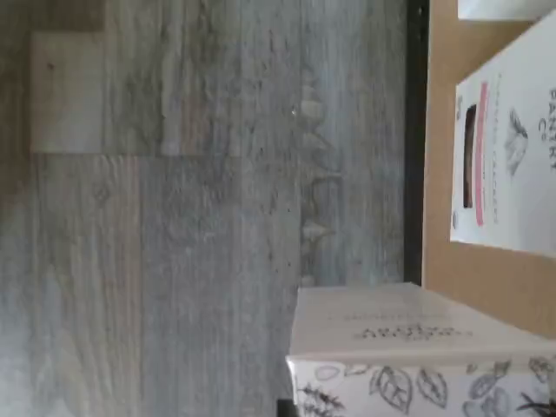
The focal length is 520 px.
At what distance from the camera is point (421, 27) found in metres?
0.433

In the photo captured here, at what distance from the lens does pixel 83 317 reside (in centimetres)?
46.7

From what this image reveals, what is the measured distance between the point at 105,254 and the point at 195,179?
0.104 metres

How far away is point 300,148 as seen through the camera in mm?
473

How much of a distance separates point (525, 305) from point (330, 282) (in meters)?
0.160

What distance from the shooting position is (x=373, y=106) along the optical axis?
1.560ft

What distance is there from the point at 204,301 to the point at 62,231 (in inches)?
5.47

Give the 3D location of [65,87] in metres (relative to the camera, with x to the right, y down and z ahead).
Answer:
(-0.194, -0.115, 0.465)

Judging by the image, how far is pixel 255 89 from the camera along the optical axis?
18.52 inches

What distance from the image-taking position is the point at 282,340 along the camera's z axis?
18.66 inches

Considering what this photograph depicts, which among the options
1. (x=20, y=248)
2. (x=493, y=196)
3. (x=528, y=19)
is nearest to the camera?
(x=493, y=196)

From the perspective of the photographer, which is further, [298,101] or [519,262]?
[298,101]

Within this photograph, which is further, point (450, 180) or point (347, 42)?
point (347, 42)

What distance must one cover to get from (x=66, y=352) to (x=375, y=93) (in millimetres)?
360

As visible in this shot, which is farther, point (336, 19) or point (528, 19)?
point (336, 19)

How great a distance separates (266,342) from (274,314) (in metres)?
0.026

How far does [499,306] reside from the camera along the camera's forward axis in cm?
40.8

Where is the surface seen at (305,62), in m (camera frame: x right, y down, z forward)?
(0.018, -0.140, 0.472)

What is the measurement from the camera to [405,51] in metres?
0.475

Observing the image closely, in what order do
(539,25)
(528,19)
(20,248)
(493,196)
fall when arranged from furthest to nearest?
1. (20,248)
2. (528,19)
3. (493,196)
4. (539,25)

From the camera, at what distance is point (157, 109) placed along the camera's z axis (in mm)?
467

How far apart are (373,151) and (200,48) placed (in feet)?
0.594

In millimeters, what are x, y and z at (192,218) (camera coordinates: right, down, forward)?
(-84, 0, 470)
